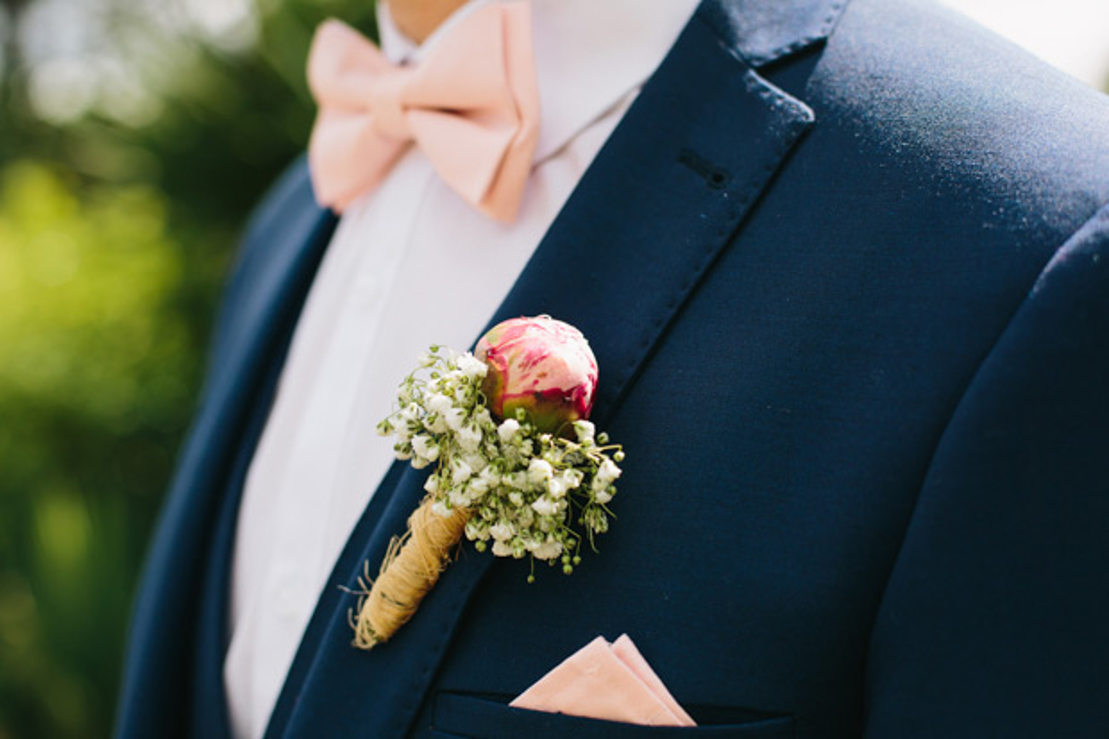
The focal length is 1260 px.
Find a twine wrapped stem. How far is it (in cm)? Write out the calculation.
Location: (408, 573)
Endpoints: (358, 646), (457, 509)
Apparent size = √((457 - 358)² + (646 - 509)²) = 169 px
True size ≈ 5.5 cm
Distance = focal length × true size / apparent size = 1260 × 5.5 / 169 = 41.0 cm
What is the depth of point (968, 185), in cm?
39.8
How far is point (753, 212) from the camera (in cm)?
42.1
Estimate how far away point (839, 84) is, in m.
0.430
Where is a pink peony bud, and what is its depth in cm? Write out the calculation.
Location: (539, 371)
Endpoints: (482, 337), (592, 405)
Apparent size = √((592 - 482)² + (405 - 337)²) = 129 px
True size ≈ 4.0 cm
Distance = focal length × true size / apparent size = 1260 × 4.0 / 129 = 39.1 cm
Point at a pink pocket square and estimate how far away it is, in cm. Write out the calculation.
Location: (607, 688)
Endpoints: (524, 691), (693, 720)
Apparent size = √((693 - 524)² + (720 - 691)²) = 171 px
True size ≈ 5.3 cm
Distance = focal length × true size / apparent size = 1260 × 5.3 / 171 = 39.1 cm
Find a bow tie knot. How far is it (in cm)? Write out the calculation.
Location: (390, 104)
Endpoints: (390, 70), (392, 138)
Apparent size = √((392 - 390)² + (138 - 70)²) = 68 px
True size ≈ 2.8 cm
Distance = focal length × true size / apparent size = 1260 × 2.8 / 68 = 51.9 cm
